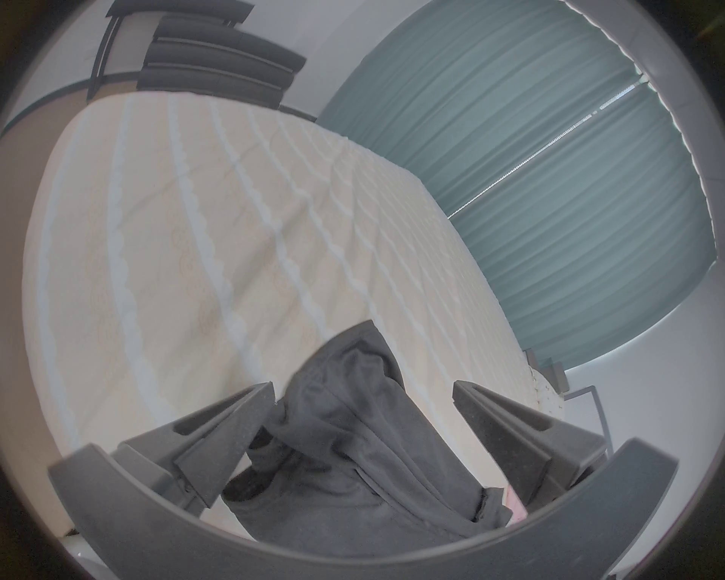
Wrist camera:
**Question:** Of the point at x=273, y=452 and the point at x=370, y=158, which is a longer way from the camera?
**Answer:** It would be the point at x=370, y=158.

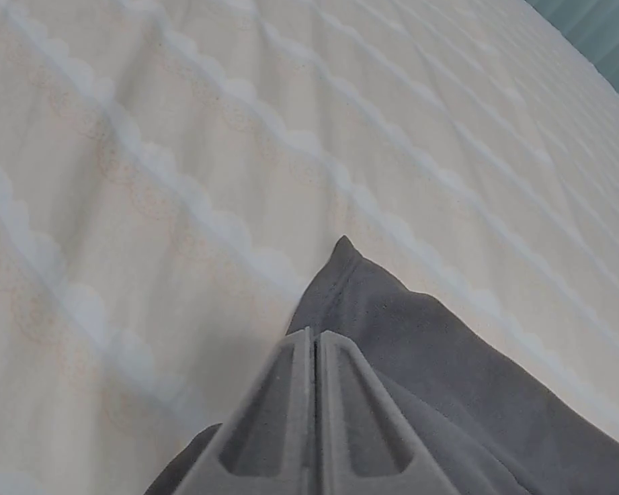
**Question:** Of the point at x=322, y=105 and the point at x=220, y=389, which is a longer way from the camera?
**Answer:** It would be the point at x=322, y=105.

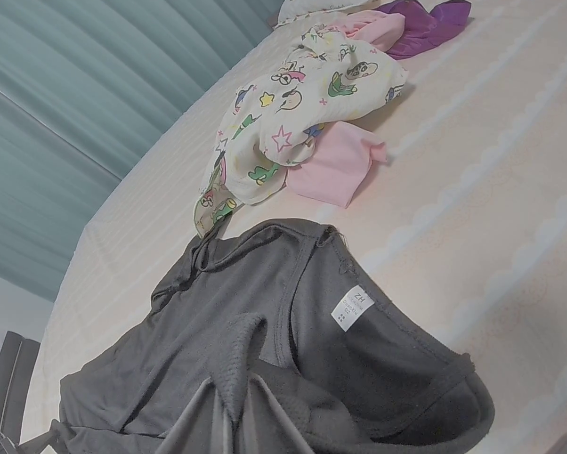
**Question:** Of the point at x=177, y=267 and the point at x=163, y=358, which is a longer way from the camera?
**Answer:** It would be the point at x=177, y=267.

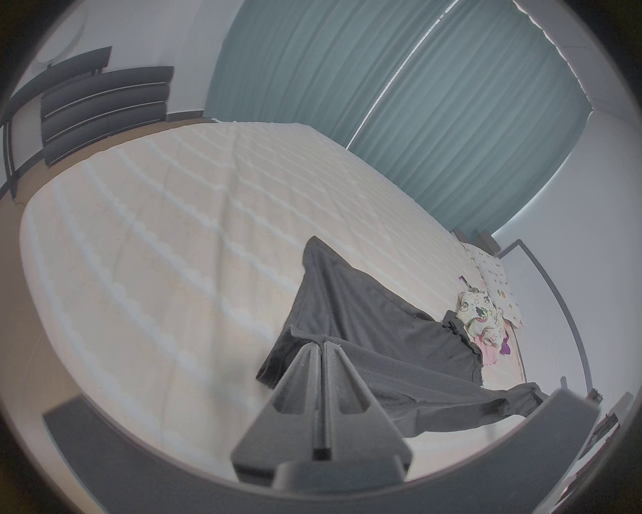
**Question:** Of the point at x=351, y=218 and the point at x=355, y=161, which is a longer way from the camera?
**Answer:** It would be the point at x=355, y=161.

